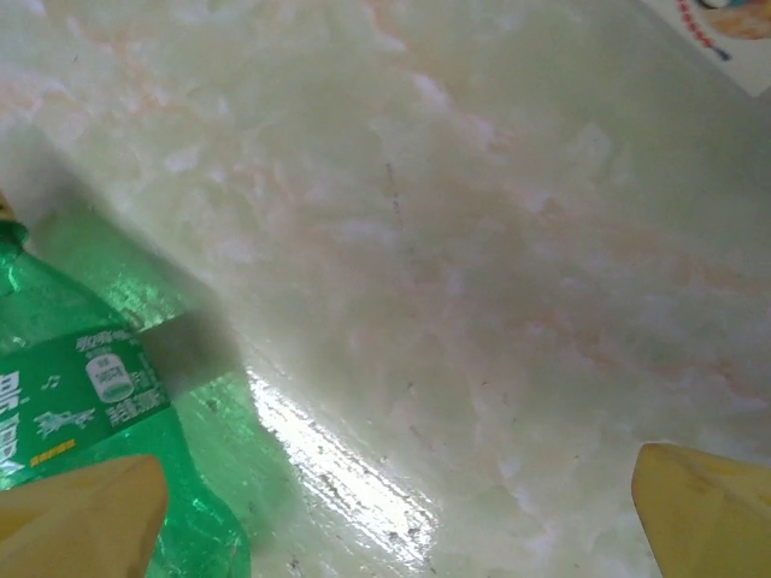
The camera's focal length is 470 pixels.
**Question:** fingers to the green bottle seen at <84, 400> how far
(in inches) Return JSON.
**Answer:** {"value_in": 3.6}

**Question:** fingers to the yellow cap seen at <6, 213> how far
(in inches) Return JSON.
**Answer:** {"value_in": 5.9}

